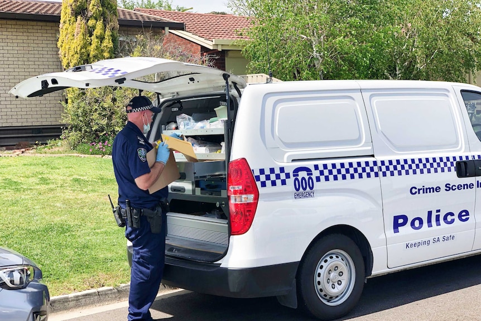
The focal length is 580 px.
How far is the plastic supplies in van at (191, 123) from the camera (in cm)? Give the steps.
Edges: (176, 122), (208, 120)
Physical size ≈ 29.3 cm
Size in the image = √((208 - 176)² + (122 - 120)²) = 32 px
Depth = focal length · physical size / size in the image = 580 · 29.3 / 32 = 531.1 cm
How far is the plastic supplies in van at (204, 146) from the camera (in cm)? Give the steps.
Edges: (187, 139), (222, 147)
Physical size ≈ 32.4 cm
Size in the image = √((222 - 187)² + (147 - 139)²) = 36 px
Depth = focal length · physical size / size in the image = 580 · 32.4 / 36 = 522.0 cm
